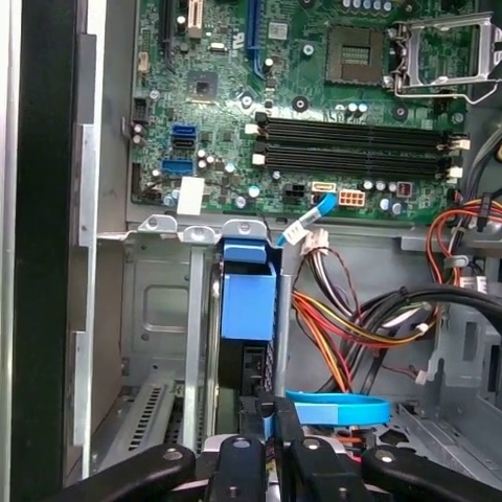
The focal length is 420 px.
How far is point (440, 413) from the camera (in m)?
0.322
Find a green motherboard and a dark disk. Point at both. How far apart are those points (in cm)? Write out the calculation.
Green motherboard: at (265, 98), depth ~ 30.1 cm
Dark disk: at (299, 104), depth ~ 30.1 cm
Gap in the image plane ~ 2.5 cm
Depth gap = 30.1 - 30.1 = 0.0 cm
Distance = sqrt(gap in the image plane**2 + depth gap**2) = sqrt(2.5**2 + 0.0**2) = 2.5 cm
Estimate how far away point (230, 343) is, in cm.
17.2
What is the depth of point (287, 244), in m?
0.319
